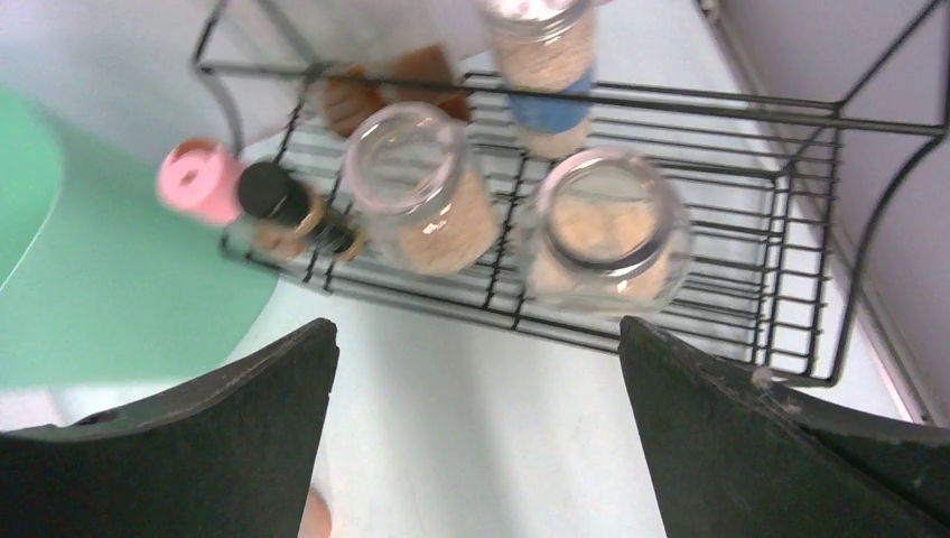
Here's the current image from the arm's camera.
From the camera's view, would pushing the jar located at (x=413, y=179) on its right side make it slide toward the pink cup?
Yes.

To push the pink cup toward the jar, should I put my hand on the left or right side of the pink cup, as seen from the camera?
Left.

